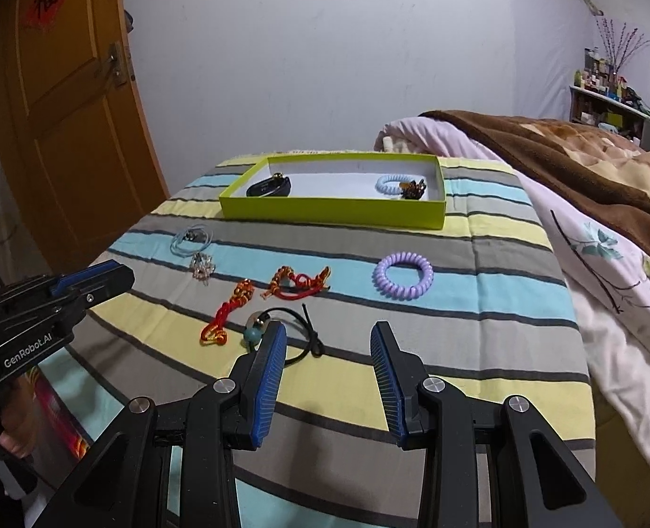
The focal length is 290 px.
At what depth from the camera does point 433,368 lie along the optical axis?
0.176 metres

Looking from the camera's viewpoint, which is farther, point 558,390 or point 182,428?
point 558,390

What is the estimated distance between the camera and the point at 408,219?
0.297m

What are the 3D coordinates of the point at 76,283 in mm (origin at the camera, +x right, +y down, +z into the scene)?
(-151, 13, 129)

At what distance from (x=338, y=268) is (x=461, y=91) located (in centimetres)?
157.2

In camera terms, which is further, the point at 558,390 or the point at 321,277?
the point at 321,277

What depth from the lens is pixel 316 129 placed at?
1308mm

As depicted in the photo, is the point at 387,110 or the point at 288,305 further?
the point at 387,110

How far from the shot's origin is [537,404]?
134 mm

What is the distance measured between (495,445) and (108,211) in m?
1.434

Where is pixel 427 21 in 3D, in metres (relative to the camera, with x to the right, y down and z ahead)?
(0.517, -1.215, 1.009)

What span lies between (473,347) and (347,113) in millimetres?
1357

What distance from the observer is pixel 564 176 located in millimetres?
454

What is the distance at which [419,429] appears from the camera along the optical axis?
0.215ft

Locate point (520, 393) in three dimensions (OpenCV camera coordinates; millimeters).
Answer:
(127, 85, 144)

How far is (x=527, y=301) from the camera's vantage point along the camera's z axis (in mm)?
199

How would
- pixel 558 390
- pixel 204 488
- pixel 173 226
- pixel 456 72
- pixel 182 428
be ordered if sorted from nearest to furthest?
pixel 204 488 < pixel 182 428 < pixel 558 390 < pixel 173 226 < pixel 456 72

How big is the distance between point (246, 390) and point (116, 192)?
129.4 centimetres

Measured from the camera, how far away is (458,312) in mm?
208

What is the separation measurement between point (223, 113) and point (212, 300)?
1235 millimetres

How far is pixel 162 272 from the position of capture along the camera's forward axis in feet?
0.975

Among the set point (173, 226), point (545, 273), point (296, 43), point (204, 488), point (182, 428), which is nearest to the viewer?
point (204, 488)

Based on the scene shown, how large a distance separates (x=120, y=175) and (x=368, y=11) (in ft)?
4.354
